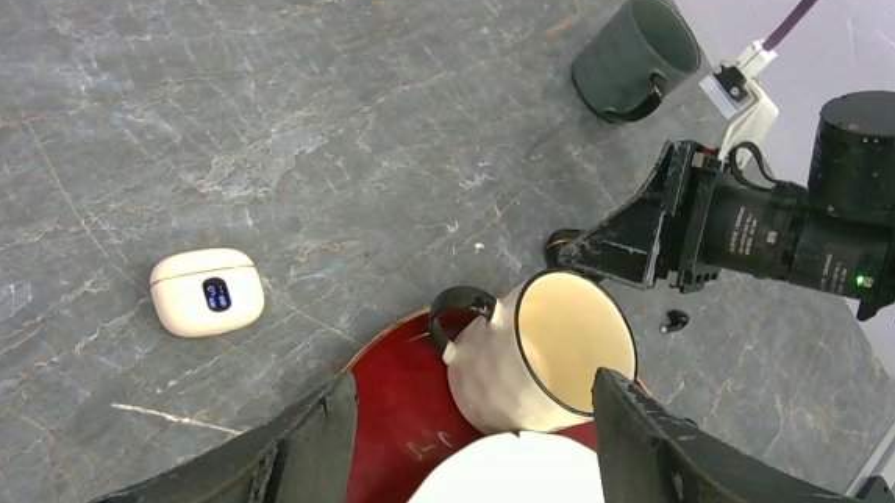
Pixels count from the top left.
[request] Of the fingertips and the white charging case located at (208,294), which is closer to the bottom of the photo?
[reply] the fingertips
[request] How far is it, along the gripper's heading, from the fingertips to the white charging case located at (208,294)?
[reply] 0.122 m
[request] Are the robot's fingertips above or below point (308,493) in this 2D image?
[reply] above
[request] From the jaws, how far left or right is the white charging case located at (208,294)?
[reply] 0.136 m left
